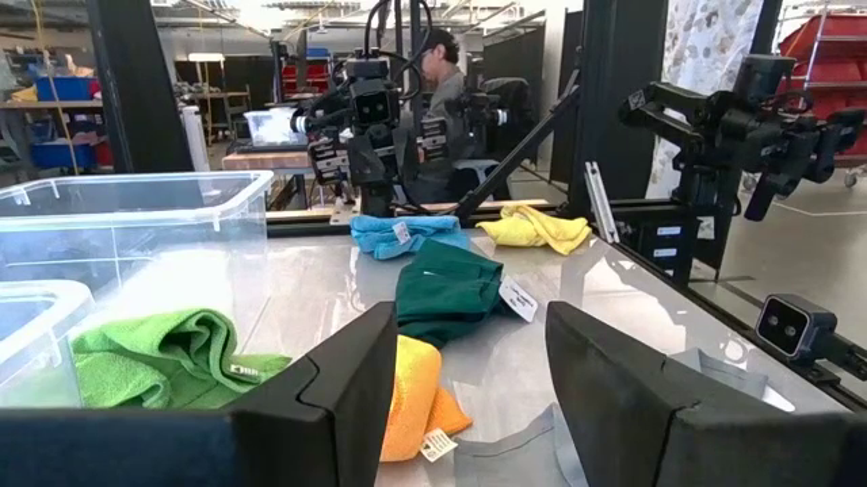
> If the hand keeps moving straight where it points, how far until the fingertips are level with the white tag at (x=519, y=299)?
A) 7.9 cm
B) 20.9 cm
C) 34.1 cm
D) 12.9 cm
C
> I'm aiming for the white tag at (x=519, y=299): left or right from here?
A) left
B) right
B
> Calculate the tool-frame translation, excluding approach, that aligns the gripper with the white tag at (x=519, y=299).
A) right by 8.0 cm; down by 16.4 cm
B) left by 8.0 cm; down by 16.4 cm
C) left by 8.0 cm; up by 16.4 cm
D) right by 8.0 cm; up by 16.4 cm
A
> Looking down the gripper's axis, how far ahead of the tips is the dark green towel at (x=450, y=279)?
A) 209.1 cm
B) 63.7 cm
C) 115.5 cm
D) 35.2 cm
D
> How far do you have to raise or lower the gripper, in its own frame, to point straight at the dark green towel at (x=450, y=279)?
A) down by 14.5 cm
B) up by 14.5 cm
A
